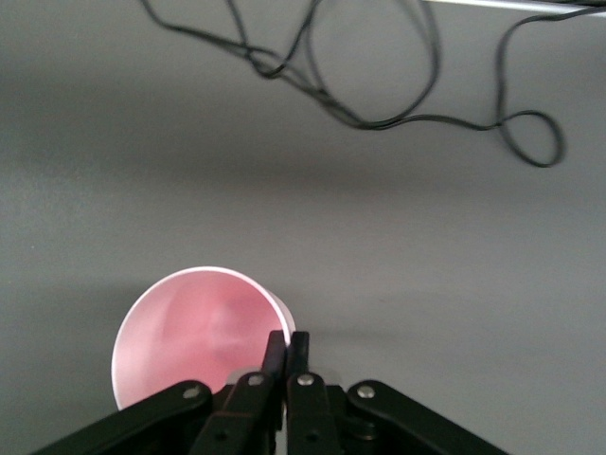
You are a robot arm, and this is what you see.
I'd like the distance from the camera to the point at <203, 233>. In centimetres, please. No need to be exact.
34 centimetres
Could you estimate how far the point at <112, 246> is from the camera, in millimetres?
331 millimetres
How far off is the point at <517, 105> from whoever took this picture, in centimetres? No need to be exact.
36 centimetres
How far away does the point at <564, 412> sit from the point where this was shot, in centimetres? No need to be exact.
36 centimetres
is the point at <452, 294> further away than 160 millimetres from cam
Yep
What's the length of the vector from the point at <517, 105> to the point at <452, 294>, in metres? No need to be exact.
0.20 metres
